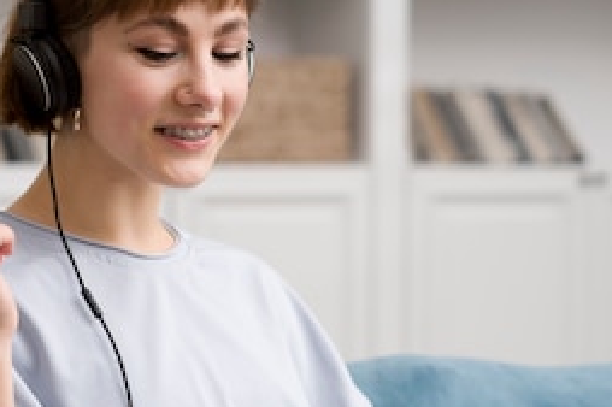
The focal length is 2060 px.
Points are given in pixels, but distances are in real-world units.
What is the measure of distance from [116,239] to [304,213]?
2.79m

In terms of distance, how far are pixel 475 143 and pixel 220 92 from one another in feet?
10.6

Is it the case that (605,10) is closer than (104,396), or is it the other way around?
(104,396)

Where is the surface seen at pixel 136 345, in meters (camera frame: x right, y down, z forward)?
(-0.15, 0.12, 1.77)

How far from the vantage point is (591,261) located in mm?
5037

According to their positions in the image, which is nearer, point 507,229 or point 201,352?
point 201,352

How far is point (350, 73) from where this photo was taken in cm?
480

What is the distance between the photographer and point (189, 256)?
1898 mm

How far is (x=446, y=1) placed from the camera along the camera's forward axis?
527 cm

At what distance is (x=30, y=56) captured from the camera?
1771mm

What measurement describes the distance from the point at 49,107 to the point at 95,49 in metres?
0.07

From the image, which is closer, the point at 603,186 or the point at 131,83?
the point at 131,83

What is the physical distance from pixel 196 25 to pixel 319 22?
321cm

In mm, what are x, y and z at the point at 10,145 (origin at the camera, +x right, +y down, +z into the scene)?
(-636, -125, 4420)

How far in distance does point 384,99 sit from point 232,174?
46 centimetres

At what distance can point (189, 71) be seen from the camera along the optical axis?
178 cm

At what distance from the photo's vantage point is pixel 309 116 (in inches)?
185

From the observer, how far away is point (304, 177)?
4623mm

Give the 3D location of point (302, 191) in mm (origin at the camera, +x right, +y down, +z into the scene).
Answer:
(-8, -27, 4618)

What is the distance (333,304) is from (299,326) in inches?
107

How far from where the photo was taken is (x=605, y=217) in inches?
199
